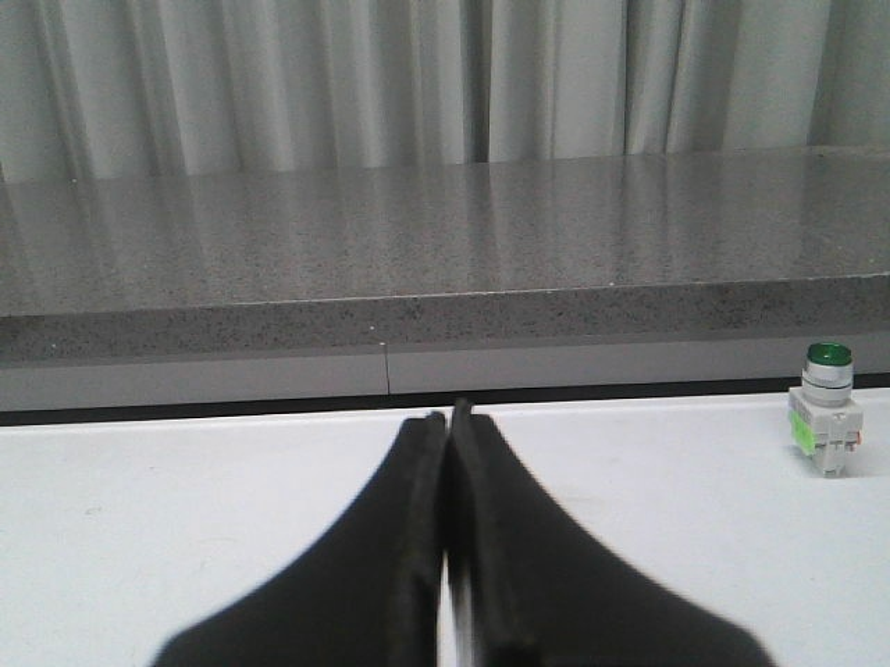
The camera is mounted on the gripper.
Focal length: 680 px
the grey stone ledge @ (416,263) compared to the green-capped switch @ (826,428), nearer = The green-capped switch
